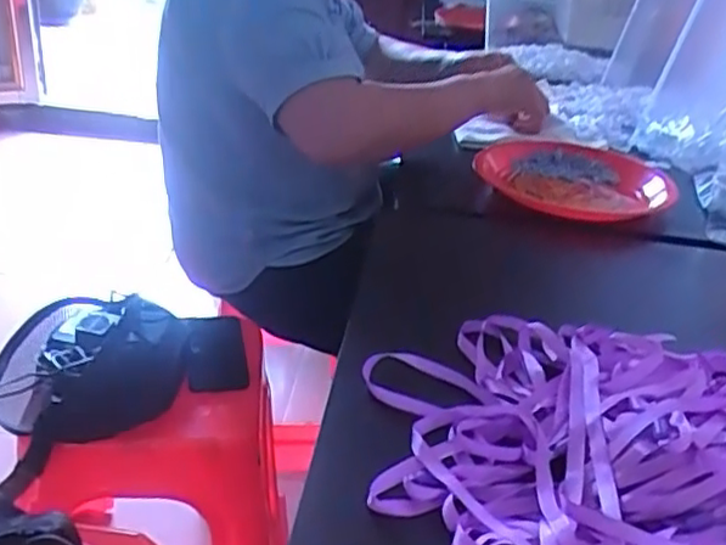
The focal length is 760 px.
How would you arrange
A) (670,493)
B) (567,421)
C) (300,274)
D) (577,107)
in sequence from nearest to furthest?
(670,493)
(567,421)
(300,274)
(577,107)

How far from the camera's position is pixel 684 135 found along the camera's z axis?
1.05 metres

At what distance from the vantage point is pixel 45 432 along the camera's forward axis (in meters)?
0.88

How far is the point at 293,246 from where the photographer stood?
1200 millimetres

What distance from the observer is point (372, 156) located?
3.547 feet

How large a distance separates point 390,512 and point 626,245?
59.0 centimetres

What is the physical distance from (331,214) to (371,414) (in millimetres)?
691

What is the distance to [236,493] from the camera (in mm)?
927

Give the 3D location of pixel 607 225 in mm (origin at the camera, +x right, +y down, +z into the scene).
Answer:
(292, -56, 928)

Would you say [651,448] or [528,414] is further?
[528,414]

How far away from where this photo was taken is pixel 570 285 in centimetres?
96.1

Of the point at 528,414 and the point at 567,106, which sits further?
the point at 567,106

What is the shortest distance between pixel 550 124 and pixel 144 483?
2.597 feet

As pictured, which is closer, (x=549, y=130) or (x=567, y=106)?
(x=549, y=130)

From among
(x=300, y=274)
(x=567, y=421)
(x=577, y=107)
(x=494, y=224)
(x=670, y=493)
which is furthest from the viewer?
(x=577, y=107)

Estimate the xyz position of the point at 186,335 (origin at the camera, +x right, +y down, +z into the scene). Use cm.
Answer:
(-24.8, 8.8, 106.2)

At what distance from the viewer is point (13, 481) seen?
899 mm

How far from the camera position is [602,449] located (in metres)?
0.48

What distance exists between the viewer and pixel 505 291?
0.98 m

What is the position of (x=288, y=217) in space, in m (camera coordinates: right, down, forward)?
(-0.115, -0.086, 1.175)

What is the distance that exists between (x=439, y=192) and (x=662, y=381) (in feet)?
1.41

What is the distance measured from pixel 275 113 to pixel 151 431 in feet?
1.42

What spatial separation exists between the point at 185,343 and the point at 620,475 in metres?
0.71
